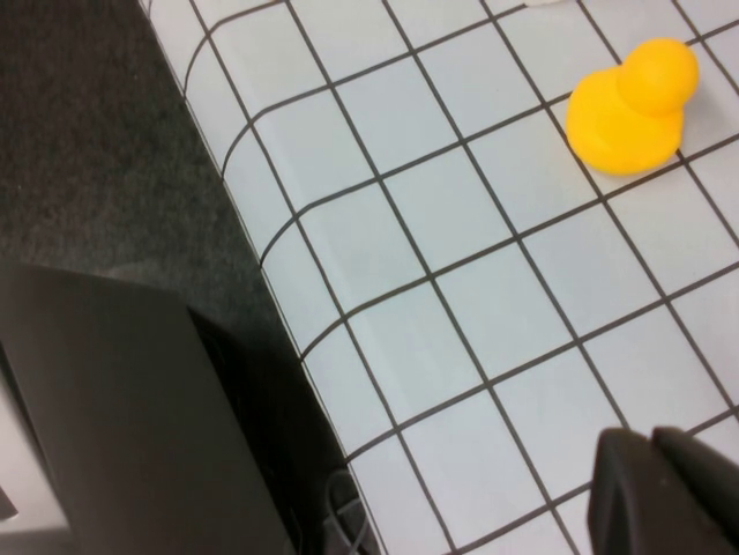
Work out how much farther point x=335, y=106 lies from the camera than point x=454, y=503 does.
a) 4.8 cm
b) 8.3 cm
a

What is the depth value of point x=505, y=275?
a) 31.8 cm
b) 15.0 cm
a

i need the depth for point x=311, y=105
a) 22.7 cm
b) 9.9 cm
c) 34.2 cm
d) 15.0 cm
c

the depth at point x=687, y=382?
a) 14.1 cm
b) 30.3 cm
b

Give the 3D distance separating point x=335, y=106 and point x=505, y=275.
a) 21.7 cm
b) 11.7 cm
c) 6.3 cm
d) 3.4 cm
b

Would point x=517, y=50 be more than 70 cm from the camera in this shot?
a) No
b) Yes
a

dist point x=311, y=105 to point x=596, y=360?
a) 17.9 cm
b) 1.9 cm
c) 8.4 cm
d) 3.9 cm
a

